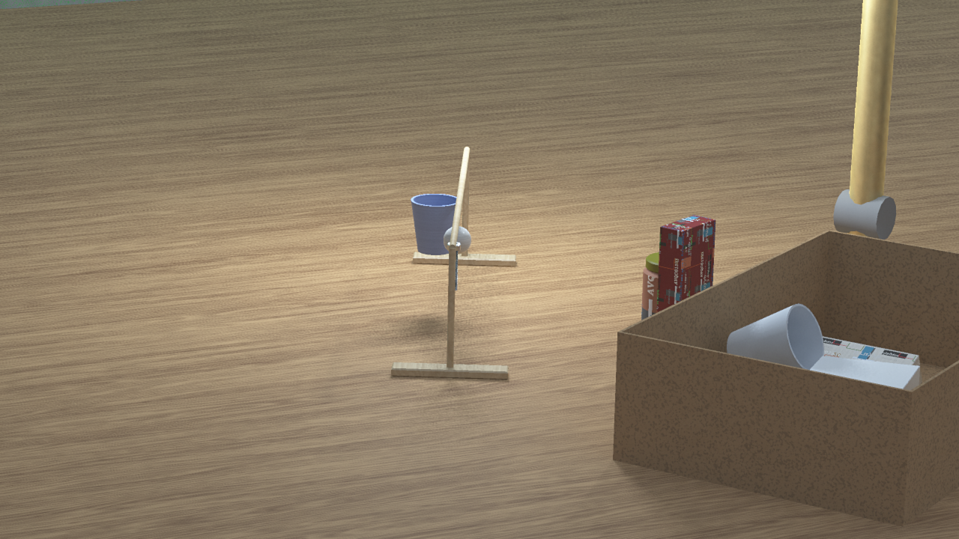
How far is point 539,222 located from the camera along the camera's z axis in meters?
4.80

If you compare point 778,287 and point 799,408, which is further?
point 778,287

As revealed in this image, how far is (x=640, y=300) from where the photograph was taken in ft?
14.38

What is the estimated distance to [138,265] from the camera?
450.5cm

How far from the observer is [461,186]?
4.27 meters

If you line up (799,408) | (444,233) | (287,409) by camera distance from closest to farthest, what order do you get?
(799,408) < (287,409) < (444,233)

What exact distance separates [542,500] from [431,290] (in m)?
0.90

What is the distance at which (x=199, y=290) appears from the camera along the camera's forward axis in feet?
14.37

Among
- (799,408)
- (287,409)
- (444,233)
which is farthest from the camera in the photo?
(444,233)

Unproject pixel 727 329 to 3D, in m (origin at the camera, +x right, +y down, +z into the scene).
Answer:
(0.331, 0.081, 3.912)

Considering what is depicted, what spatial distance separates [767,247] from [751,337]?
87.4 centimetres

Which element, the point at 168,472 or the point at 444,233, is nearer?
the point at 168,472

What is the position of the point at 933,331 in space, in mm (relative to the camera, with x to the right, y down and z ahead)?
(633, 86, 4087)

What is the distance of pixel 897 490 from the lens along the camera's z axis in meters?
3.49

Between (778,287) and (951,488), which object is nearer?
(951,488)

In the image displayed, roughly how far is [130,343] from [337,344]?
0.955 ft

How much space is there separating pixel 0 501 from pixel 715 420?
34.48 inches

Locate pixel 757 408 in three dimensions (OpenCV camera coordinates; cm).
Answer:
(33.9, 17.0, 357.2)

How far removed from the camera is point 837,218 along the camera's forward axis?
4.38 metres

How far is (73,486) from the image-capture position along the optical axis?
3.57 m

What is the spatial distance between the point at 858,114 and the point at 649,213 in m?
0.61

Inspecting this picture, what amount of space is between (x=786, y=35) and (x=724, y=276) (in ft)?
6.24

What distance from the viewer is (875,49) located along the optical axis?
4.30 meters
